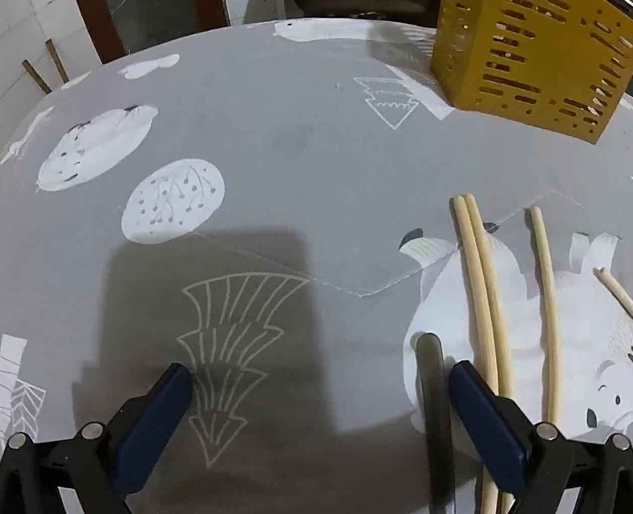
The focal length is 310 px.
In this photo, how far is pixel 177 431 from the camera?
9.7 cm

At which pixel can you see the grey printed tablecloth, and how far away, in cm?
(267, 158), 16.4 cm

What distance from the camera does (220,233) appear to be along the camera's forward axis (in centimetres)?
14.1

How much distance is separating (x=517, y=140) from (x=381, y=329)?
166 millimetres

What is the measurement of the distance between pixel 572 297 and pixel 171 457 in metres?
0.19

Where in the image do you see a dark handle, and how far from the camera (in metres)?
(435, 411), 0.097 metres

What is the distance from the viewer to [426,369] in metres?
0.10

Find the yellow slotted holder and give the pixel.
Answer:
(536, 52)

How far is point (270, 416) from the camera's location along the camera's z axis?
0.330ft

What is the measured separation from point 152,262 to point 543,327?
0.18 m

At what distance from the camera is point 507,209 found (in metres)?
0.14

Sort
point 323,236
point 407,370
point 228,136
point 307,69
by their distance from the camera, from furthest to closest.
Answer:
point 307,69 > point 228,136 > point 323,236 > point 407,370

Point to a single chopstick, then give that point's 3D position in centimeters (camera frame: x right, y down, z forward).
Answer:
(550, 314), at (10.5, 2.4, 11.0)

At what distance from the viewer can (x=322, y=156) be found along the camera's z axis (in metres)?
0.16

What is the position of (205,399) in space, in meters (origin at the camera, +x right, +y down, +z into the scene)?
(-0.042, 0.053, 0.104)

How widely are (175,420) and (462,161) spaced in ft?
0.61

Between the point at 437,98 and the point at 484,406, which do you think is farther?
the point at 437,98

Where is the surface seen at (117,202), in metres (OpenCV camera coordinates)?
(-0.118, -0.034, 0.157)

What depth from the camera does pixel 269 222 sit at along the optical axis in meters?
0.14

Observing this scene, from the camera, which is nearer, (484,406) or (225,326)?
(484,406)

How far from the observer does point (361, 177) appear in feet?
0.51
